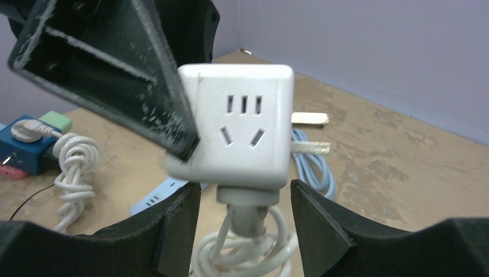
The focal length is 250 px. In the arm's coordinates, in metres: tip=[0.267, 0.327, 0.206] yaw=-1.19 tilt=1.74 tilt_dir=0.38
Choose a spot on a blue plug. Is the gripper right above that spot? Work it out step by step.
Blue plug: pixel (21, 153)
Going straight down, the gripper lands at: (245, 186)
Gap right in the picture ~ -0.339 m
Gap up in the picture ~ 0.182 m
Picture right, in the arm's axes = (cos(yaw), sin(yaw)) = (cos(-1.19), sin(-1.19)) = (0.372, -0.928)
Picture up, in the arm's axes = (-sin(yaw), cos(yaw)) = (0.928, 0.372)
Move = gap right * picture right + gap up * picture up = -0.339 * (0.372, -0.928) + 0.182 * (0.928, 0.372) = (0.043, 0.382) m
Goal = tip + move = (0.267, 0.327) + (0.043, 0.382) = (0.310, 0.709) m
Length of the move = sqrt(0.043**2 + 0.382**2) = 0.384 m
Lined up (within 0.02 m)? 0.384 >= 0.02, so no
